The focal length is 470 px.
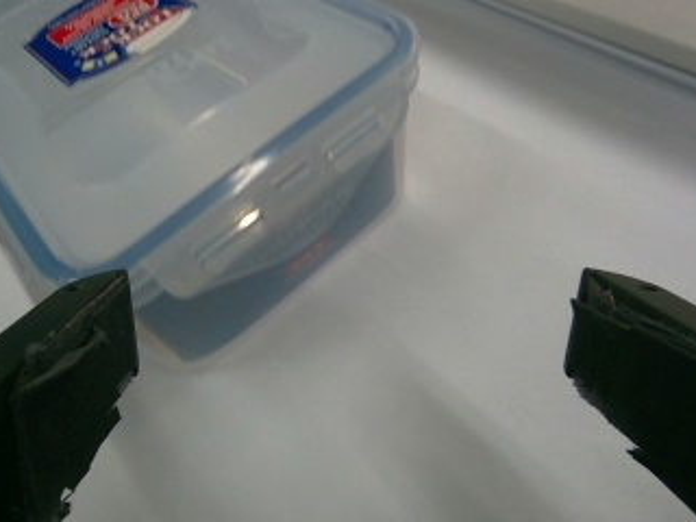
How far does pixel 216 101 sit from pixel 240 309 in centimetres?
7.4

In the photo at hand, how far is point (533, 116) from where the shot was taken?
8.21 inches

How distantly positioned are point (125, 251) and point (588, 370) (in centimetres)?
9.8

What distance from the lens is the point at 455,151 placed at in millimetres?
203

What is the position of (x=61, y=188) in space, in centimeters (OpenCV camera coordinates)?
(-7.7, -2.0, 12.0)

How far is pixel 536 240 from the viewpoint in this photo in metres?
0.175

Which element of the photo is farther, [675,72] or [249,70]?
[675,72]

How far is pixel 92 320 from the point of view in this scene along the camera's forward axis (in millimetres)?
72

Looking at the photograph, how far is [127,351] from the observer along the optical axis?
3.15 inches

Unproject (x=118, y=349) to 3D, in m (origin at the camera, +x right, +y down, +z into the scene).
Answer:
(-0.039, 0.015, 0.077)

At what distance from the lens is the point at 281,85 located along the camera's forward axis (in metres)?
0.132

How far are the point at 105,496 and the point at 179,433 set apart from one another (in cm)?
2.8

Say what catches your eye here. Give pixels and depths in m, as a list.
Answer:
- box (153,120): 0.130 m

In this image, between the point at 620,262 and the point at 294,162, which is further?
the point at 620,262

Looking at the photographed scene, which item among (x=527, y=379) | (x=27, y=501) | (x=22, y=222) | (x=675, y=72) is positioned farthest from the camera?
(x=675, y=72)

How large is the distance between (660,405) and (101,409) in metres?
0.085

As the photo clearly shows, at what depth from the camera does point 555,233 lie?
17.6 centimetres

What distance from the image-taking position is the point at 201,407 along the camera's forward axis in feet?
0.501
